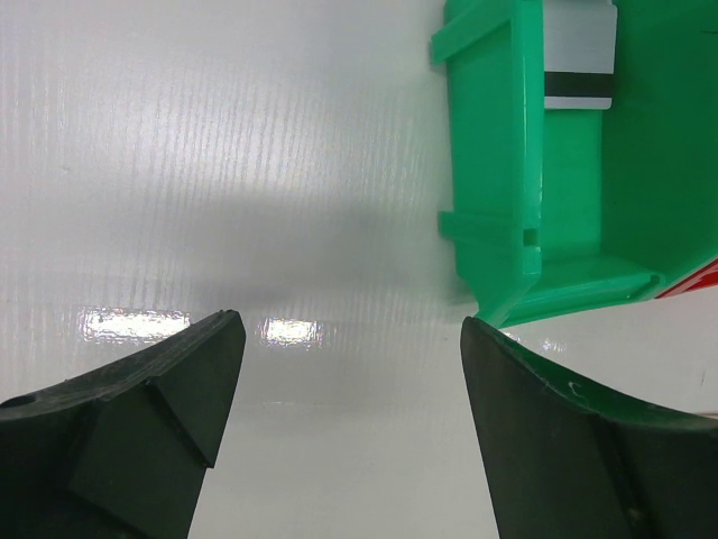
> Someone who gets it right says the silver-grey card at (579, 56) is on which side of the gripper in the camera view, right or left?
Right
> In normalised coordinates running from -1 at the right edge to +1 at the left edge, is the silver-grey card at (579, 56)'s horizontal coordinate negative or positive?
Negative
